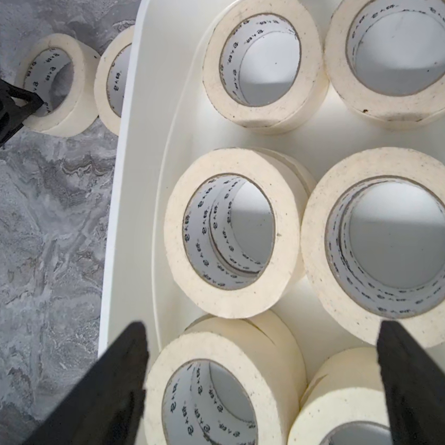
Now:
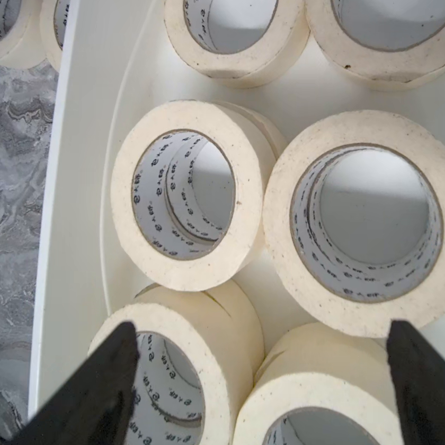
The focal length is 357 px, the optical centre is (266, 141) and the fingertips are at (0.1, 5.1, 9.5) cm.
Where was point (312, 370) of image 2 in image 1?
[356, 386]
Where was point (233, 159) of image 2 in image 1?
[271, 196]
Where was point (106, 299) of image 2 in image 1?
[157, 334]
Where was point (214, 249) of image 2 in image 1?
[259, 278]
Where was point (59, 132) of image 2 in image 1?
[120, 181]
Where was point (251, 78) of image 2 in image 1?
[281, 125]
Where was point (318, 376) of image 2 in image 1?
[362, 391]
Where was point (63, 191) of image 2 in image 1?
[123, 233]
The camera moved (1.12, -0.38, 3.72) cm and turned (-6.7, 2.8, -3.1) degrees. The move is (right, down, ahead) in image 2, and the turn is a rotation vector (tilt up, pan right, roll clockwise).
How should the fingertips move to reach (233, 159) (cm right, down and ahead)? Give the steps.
Same point in image 1: (271, 196)
Lens distortion: small
Corrected for the turn = (271, 196) rotated by (6.7, -2.8, 3.1) degrees = (252, 154)
Disparity in x = 252 - 233 = 19 px
Pixels from centre = 252 - 266 = -14 px
Depth = (focal length × move right - pixels from centre × move ahead) / disparity = (357 × 1.12 - (-14) × 3.72) / 19 = (399.84 - (-52.08)) / 19 = 451.92 / 19 = 23.8 cm
Right of the camera = (x - centre x) × depth / focal length = (233 - 266) × 23.8 / 357 = -2.2 cm
Down from the camera = (y - centre y) × depth / focal length = (159 - 141) × 23.8 / 357 = 1.2 cm
Offset = (right, down, depth) - fingertips = (-2.2, 1.2, 23.8) - (0.1, 5.1, 9.5) = (-2.3, -3.9, 14.3) cm
Between the fingers? no
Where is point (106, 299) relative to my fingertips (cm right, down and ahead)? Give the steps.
Same point in image 1: (157, 334)
Lens distortion: small
Corrected for the turn = (157, 334) rotated by (6.7, -2.8, 3.1) degrees = (135, 279)
Disparity in x = 135 - 106 = 29 px
Pixels from centre = 135 - 266 = -131 px
Depth = (focal length × move right - pixels from centre × move ahead) / disparity = (357 × 1.12 - (-131) × 3.72) / 29 = (399.84 - (-487.32)) / 29 = 887.16 / 29 = 30.6 cm
Right of the camera ≈ -13.7 cm
Down from the camera ≈ 12.6 cm
Offset = (right, down, depth) - fingertips = (-13.7, 12.6, 30.6) - (0.1, 5.1, 9.5) = (-13.8, 7.5, 21.1) cm
Between the fingers? no
